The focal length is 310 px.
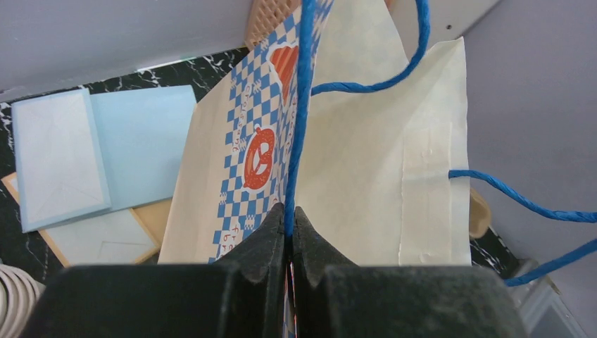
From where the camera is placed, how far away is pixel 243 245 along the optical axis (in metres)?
0.091

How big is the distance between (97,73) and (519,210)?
2.941 ft

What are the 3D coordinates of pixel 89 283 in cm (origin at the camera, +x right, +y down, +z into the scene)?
(-2.2, 1.2, 3.2)

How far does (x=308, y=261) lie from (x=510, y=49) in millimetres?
685

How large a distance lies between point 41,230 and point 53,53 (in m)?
0.264

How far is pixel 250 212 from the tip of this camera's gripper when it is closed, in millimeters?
51

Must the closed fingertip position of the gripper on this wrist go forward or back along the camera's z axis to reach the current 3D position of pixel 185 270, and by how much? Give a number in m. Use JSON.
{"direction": "back", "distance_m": 0.117}

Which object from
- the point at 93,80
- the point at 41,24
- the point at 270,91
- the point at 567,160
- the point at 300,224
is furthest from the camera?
the point at 567,160

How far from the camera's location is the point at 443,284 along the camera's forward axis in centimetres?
3.2

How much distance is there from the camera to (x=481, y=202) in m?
0.640

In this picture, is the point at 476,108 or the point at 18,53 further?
the point at 476,108

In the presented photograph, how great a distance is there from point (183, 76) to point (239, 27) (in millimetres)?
159

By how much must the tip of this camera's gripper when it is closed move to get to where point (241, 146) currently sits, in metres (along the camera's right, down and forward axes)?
(-0.036, -0.036, 0.077)

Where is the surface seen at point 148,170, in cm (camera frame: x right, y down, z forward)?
(-22.7, -0.2, 47.5)

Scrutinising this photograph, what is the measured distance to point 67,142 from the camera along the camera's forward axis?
446 millimetres

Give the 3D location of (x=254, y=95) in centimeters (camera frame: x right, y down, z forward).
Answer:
(-2.8, -5.6, 22.1)

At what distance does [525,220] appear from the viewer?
671 millimetres

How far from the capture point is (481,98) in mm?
641

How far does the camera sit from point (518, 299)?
64.3 centimetres

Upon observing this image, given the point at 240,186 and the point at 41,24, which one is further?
the point at 41,24

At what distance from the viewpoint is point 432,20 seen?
0.608m

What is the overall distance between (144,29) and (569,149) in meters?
0.788

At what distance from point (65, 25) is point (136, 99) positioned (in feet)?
0.442

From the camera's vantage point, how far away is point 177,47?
57.8 centimetres

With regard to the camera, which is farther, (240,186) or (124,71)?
(124,71)

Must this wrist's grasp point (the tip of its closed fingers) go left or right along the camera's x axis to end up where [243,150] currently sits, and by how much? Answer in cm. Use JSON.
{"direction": "left", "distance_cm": 3.3}

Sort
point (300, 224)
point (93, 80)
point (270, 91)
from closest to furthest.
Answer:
1. point (300, 224)
2. point (270, 91)
3. point (93, 80)
